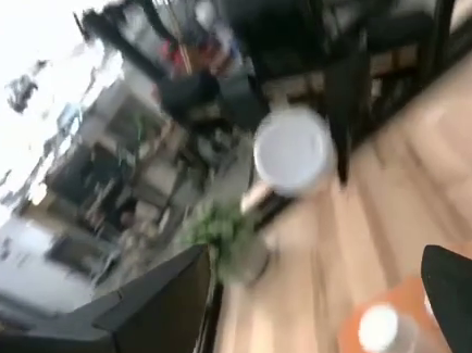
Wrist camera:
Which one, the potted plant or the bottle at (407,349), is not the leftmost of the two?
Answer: the bottle
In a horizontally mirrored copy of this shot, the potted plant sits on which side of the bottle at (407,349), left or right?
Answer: right
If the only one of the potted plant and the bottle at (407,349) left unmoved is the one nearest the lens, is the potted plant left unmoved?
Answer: no
